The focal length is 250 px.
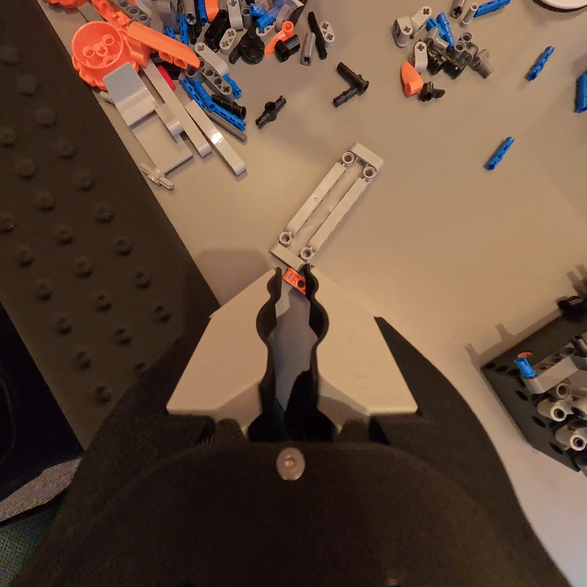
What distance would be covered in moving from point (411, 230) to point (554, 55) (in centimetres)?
15.7

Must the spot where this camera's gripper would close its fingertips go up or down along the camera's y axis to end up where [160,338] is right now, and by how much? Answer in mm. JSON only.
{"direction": "down", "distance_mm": 39}

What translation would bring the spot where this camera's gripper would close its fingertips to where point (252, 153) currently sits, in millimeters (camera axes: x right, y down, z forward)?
(-27, -77, 9)

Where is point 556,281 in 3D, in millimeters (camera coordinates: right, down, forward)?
(169, -8, 158)

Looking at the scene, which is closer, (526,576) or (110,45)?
(526,576)

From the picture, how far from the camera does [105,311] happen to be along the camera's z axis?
0.134m

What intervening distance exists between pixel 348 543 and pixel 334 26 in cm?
25.6

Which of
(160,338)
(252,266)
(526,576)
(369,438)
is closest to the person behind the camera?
(526,576)

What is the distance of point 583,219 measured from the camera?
160mm

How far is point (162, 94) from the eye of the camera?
0.155m

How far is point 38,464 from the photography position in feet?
0.569

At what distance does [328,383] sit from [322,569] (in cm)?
3.7

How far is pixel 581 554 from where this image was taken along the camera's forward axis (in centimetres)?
14.7

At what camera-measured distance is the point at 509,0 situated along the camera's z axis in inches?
6.49

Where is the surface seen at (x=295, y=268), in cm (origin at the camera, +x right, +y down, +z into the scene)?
(0.1, -1.5, 15.4)

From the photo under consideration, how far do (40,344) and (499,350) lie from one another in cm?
26.6

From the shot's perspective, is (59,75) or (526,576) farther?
(59,75)

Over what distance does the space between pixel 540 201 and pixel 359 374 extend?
187mm

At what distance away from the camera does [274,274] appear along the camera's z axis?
12.2cm

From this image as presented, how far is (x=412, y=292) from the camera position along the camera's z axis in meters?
0.157

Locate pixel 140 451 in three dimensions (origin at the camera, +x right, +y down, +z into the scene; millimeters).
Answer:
(-34, 35, 55)

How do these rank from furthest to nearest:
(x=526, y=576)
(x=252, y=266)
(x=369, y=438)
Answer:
(x=252, y=266) > (x=369, y=438) > (x=526, y=576)

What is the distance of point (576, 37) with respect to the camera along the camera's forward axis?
0.550 ft

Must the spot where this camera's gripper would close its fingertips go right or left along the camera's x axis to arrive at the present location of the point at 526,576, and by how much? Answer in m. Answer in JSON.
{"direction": "right", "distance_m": 0.035}

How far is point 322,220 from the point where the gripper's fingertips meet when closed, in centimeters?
3.7

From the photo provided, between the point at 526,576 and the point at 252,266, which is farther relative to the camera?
the point at 252,266

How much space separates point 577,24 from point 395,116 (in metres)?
0.143
